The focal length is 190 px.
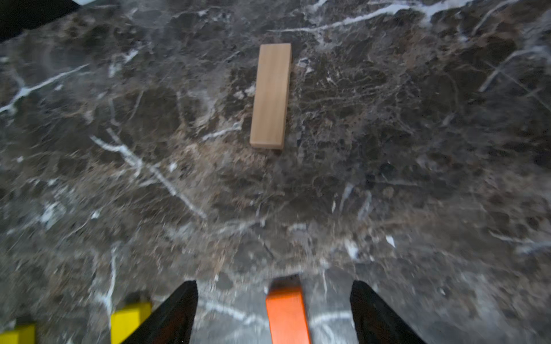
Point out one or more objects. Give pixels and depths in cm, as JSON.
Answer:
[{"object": "loose tan bar", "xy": [271, 95], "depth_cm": 17.4}, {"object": "orange bar", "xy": [286, 316], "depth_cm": 14.8}]

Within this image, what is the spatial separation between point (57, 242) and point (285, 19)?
1.088ft

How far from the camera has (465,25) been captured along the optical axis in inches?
6.57

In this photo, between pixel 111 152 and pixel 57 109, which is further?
pixel 57 109

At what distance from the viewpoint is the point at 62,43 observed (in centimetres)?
25.0

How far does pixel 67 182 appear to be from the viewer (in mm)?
220

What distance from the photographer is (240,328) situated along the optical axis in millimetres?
167

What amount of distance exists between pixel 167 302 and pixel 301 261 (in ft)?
0.371

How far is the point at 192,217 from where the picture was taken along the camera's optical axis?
188 mm

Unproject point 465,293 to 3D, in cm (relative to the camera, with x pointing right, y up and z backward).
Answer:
(14.3, -8.1, -14.3)

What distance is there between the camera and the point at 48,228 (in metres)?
0.216

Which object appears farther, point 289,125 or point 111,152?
point 111,152

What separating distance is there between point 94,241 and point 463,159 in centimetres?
35.3

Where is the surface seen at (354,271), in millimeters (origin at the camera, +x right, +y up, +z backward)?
(67, -72, -157)

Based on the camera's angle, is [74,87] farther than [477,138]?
Yes

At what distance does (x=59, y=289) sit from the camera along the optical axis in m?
0.204

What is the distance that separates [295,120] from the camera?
0.599 ft

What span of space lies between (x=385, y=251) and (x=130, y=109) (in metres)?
0.288
